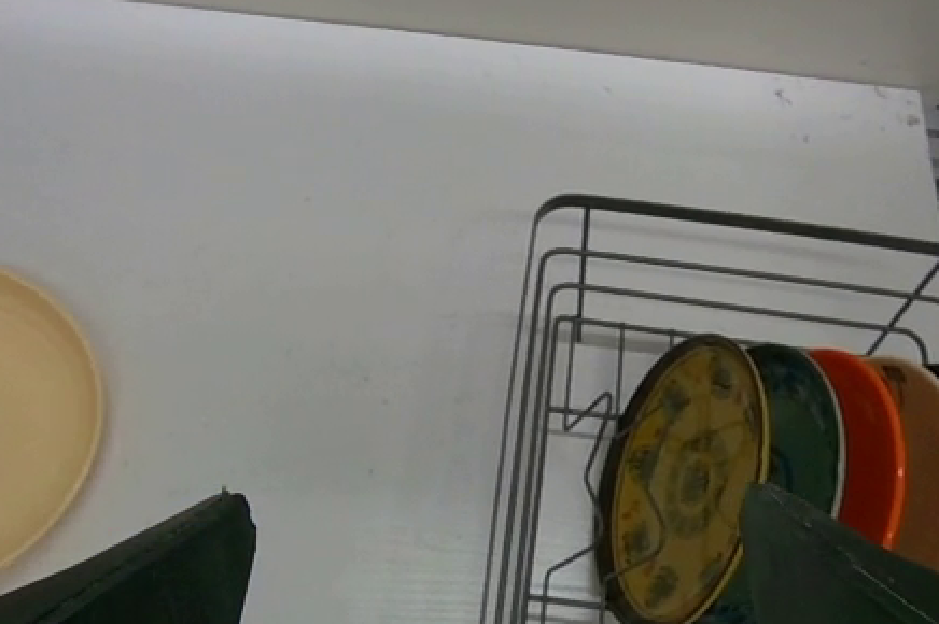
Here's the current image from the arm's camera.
How far left or right of the fingertips is the upright plates seen at (683,487) (inches)? Not visible? Then just say none.
Right: 3.3in.

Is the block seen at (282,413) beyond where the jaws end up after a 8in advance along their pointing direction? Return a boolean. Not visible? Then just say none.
none

